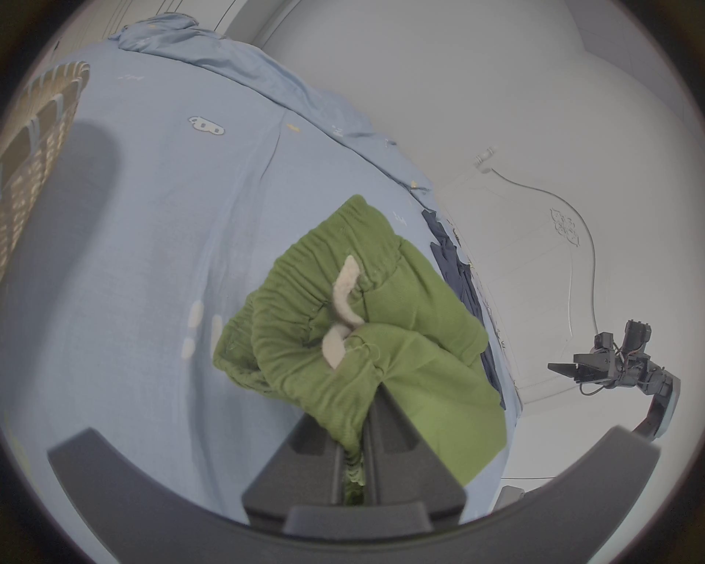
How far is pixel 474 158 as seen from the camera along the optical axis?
102.7cm

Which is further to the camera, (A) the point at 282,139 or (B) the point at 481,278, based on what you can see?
(B) the point at 481,278

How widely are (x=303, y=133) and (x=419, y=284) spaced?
38.9 centimetres

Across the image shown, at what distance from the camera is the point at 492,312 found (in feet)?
2.581

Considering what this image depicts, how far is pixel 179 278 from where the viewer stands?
0.092m

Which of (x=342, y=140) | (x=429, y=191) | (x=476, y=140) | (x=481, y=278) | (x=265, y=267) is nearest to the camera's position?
(x=265, y=267)

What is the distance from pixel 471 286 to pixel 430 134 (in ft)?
4.622

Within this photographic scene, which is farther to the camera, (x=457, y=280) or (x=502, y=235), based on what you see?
(x=502, y=235)

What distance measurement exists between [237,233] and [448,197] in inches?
52.32

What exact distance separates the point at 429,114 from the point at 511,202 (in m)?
0.972

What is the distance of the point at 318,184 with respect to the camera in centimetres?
25.3

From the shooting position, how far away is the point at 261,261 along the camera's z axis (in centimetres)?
13.9

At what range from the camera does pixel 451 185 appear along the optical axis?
1113mm

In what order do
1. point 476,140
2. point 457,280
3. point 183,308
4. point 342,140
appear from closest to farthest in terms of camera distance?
point 183,308
point 342,140
point 457,280
point 476,140

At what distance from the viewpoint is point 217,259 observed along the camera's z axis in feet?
0.376

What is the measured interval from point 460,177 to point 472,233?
44.5 cm

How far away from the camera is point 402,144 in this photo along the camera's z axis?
53.50 inches

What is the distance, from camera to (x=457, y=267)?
614 millimetres

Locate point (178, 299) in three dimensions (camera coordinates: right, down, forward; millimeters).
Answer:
(-102, 11, 87)

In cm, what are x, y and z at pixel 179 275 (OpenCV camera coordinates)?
(-10.7, -0.4, 9.2)

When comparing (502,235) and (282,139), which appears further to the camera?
(502,235)

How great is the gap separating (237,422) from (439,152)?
6.027ft

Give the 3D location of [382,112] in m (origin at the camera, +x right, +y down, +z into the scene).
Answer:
(0.219, -1.246, 1.120)
